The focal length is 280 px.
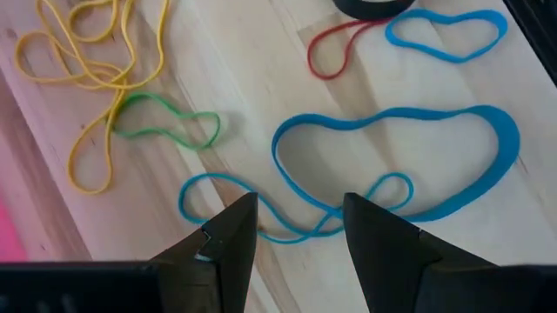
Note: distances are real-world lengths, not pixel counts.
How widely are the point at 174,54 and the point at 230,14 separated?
1.81 inches

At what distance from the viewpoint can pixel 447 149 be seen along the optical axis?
0.183 m

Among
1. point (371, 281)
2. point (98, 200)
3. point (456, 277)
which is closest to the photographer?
point (456, 277)

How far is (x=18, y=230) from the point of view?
176 millimetres

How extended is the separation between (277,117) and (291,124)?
10mm

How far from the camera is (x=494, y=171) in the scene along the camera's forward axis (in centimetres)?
18.0

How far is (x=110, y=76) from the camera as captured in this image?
0.184 metres

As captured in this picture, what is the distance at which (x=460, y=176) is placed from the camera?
0.182 m

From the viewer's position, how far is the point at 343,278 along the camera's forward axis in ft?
0.578

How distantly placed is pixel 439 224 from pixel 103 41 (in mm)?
251

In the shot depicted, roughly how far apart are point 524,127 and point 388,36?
10.8cm

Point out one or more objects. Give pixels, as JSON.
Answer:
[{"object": "wide blue band", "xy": [490, 171]}, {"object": "thin blue band", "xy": [218, 188]}]

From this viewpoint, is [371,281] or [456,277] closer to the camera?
[456,277]

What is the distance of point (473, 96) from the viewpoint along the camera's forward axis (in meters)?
0.186

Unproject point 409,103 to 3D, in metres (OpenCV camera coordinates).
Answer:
(0.085, -0.037, 0.185)

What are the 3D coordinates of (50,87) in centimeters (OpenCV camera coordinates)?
(-15.2, -4.7, 18.4)

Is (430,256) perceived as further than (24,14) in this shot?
No

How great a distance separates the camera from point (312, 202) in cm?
17.6
